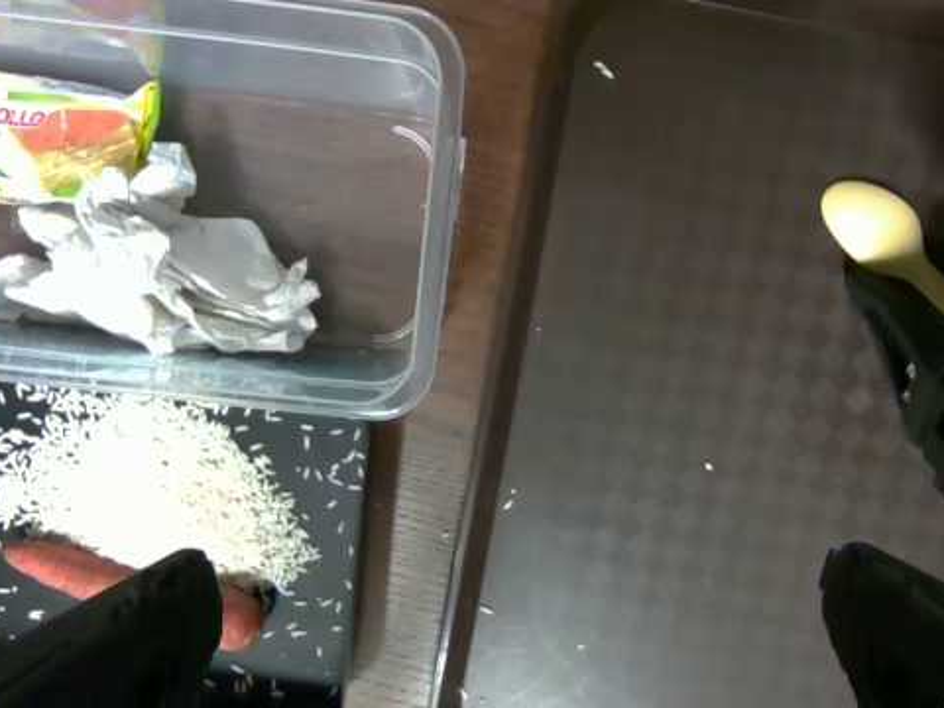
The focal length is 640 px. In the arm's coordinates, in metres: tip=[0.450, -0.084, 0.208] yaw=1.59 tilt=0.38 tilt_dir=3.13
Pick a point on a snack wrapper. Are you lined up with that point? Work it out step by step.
Snack wrapper: pixel (10, 136)
Spot straight below the gripper: (508, 391)
Error right in the picture: about -0.220 m
Error up in the picture: about 0.113 m
Picture right, in the arm's axes = (cos(yaw), sin(yaw)) = (cos(1.59), sin(1.59)) = (-0.019, 1.000)
Picture up, in the arm's axes = (-sin(yaw), cos(yaw)) = (-1.000, -0.019)
Move = error right * picture right + error up * picture up = -0.220 * (-0.019, 1.000) + 0.113 * (-1.000, -0.019) = (-0.109, -0.222) m
Goal = tip + move = (0.450, -0.084) + (-0.109, -0.222) = (0.341, -0.306) m
Distance to move = sqrt((-0.109)^2 + (-0.222)^2) = 0.247 m
Lined up (within 0.02 m)? 0.247 >= 0.02, so no
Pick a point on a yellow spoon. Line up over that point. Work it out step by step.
Yellow spoon: pixel (872, 219)
Spot straight below the gripper: (508, 391)
Error right in the picture: about 0.170 m
Error up in the picture: about 0.084 m
Picture right, in the arm's axes = (cos(yaw), sin(yaw)) = (cos(1.59), sin(1.59)) = (-0.019, 1.000)
Picture up, in the arm's axes = (-sin(yaw), cos(yaw)) = (-1.000, -0.019)
Move = error right * picture right + error up * picture up = 0.170 * (-0.019, 1.000) + 0.084 * (-1.000, -0.019) = (-0.087, 0.168) m
Goal = tip + move = (0.450, -0.084) + (-0.087, 0.168) = (0.363, 0.084) m
Distance to move = sqrt((-0.087)^2 + 0.168^2) = 0.189 m
Lined up before the move (within 0.02 m)? 0.189 >= 0.02, so no
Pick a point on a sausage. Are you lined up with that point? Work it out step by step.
Sausage: pixel (63, 567)
Spot straight below the gripper: (508, 391)
Error right in the picture: about -0.217 m
Error up in the picture: about -0.089 m
Picture right, in the arm's axes = (cos(yaw), sin(yaw)) = (cos(1.59), sin(1.59)) = (-0.019, 1.000)
Picture up, in the arm's axes = (-sin(yaw), cos(yaw)) = (-1.000, -0.019)
Move = error right * picture right + error up * picture up = -0.217 * (-0.019, 1.000) + (-0.089) * (-1.000, -0.019) = (0.093, -0.215) m
Goal = tip + move = (0.450, -0.084) + (0.093, -0.215) = (0.543, -0.299) m
Distance to move = sqrt(0.093^2 + (-0.215)^2) = 0.234 m
Lined up (within 0.02 m)? 0.234 >= 0.02, so no
